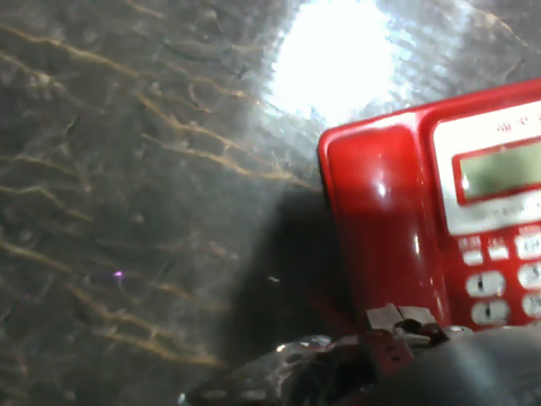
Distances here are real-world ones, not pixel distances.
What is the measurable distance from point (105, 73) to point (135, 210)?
0.309ft

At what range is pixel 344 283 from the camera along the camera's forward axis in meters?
0.36

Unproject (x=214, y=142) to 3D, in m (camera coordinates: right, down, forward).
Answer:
(-0.038, -0.041, 0.354)

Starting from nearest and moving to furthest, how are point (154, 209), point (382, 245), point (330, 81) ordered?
point (382, 245), point (330, 81), point (154, 209)

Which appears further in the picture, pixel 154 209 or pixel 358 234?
pixel 154 209

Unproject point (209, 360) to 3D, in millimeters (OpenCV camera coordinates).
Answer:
(-45, 115, 378)

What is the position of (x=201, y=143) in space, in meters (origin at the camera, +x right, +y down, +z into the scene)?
(-0.047, -0.041, 0.355)

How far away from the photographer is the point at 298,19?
0.34 m

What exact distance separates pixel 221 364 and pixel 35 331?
0.14 m

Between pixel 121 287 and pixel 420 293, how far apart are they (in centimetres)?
21.2

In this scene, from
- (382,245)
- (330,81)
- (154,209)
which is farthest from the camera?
(154,209)

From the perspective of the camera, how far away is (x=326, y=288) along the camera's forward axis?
36.1 centimetres

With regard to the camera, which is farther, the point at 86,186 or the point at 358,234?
the point at 86,186

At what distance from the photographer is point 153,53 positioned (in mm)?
349

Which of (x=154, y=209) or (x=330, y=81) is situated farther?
(x=154, y=209)

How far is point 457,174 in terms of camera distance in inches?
10.89

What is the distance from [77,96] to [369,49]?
0.20 metres

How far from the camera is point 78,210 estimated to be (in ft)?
1.22

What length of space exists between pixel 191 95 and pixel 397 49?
5.54 inches

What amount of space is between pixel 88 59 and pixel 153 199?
0.10 metres

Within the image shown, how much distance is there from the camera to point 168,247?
0.37 metres

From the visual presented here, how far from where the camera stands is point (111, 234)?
0.37 metres

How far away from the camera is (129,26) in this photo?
34.8cm
